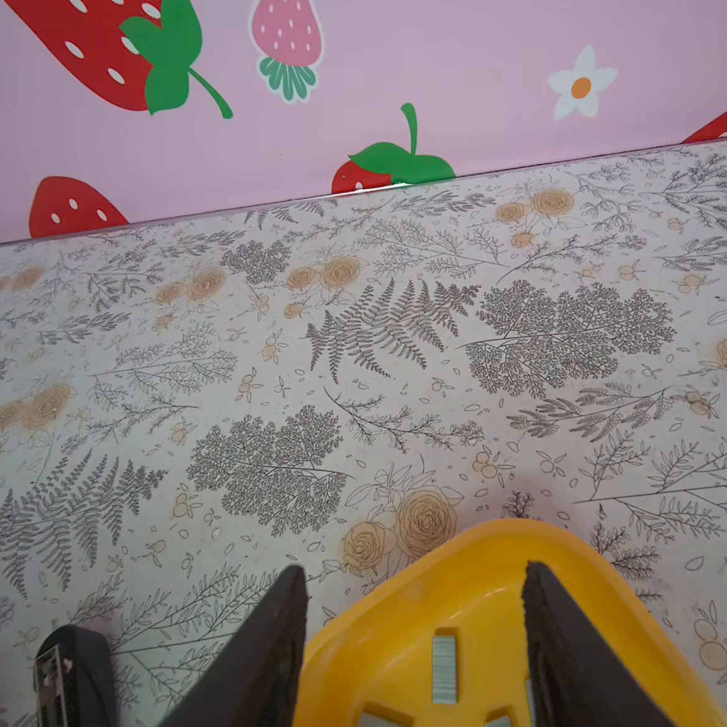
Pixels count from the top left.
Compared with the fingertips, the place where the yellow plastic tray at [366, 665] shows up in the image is lower.
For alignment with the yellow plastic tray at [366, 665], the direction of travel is left.
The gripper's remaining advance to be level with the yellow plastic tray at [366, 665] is 0.062m.
